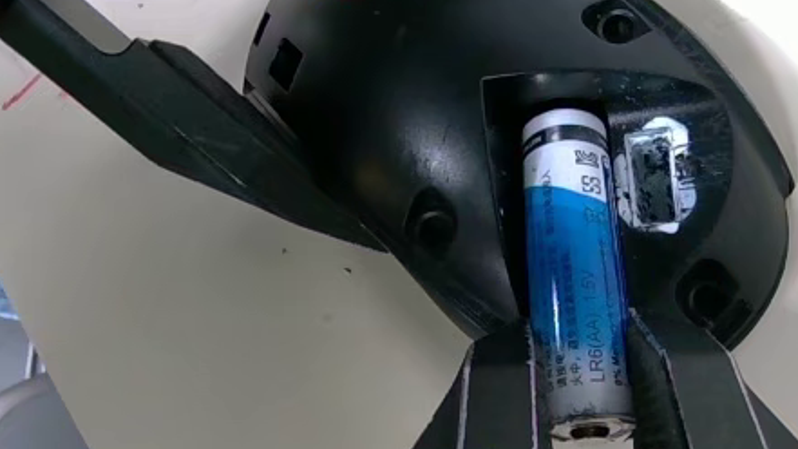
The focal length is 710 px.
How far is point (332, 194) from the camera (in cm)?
12.4
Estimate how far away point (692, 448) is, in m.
0.066
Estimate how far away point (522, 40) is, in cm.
11.0
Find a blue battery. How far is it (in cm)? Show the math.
Position in the image: (581, 290)
Opposite edges: (528, 277), (622, 271)
Size in pixels = √((622 - 528)² + (277 - 271)²) = 94 px
Real size ≈ 1.3 cm
Distance from the camera = focal length · real size / size in pixels = 710 · 1.3 / 94 = 9.8 cm
